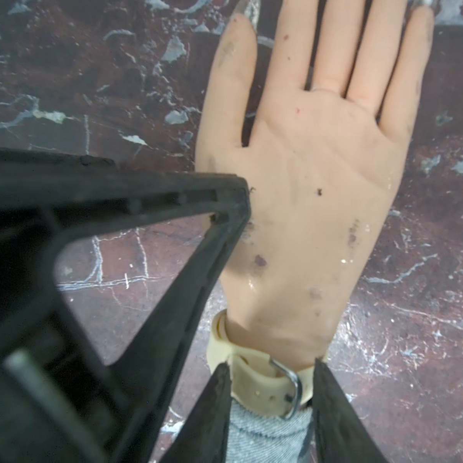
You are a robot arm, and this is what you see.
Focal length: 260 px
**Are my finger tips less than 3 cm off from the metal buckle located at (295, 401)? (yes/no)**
Yes

